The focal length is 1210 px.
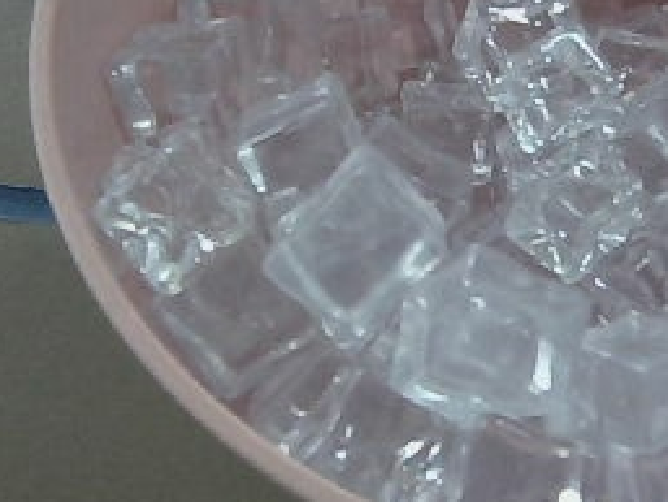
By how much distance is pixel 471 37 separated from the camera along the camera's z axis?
0.258m

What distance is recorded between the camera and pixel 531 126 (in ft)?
0.783

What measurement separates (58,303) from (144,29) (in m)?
0.086

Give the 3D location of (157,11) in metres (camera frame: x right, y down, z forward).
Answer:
(-0.034, -0.046, 0.237)

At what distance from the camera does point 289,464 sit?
167mm

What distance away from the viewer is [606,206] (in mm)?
228

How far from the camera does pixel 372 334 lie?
0.204 meters

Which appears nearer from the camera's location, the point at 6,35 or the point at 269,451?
the point at 269,451

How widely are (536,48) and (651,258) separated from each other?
0.051 metres

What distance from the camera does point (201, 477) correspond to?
0.883 ft

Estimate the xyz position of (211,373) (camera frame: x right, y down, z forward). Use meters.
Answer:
(-0.019, 0.019, 0.193)

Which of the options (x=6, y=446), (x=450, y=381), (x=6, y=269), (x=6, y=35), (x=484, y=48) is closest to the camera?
(x=450, y=381)

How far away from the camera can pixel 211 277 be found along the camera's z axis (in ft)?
0.665

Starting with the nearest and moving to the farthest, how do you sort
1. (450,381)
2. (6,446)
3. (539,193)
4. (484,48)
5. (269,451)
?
(269,451) → (450,381) → (539,193) → (484,48) → (6,446)

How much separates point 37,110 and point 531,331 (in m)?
0.086

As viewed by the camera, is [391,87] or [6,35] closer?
[391,87]

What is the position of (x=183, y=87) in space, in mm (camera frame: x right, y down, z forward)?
(-27, -30, 226)

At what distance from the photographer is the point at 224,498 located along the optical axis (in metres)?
0.266

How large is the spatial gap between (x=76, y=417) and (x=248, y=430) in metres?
0.119

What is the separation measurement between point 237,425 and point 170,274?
4.0cm

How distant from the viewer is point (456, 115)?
0.801ft

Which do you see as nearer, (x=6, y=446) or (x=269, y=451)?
(x=269, y=451)
